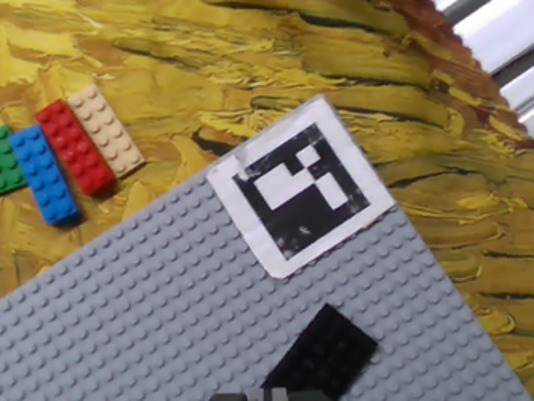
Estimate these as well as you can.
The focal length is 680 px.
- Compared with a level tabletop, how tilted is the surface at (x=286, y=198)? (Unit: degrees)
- 1°.
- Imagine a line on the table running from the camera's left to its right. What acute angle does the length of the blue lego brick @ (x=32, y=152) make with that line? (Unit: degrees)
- 63°.
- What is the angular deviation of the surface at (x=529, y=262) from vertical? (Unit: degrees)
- 90°.
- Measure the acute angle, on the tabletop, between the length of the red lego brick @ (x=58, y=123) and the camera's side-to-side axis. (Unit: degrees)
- 56°.
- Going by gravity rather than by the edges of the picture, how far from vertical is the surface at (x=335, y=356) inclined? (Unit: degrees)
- 89°.
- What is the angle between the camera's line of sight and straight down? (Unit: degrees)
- 7°.
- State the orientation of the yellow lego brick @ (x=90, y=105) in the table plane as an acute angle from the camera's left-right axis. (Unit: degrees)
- 57°.
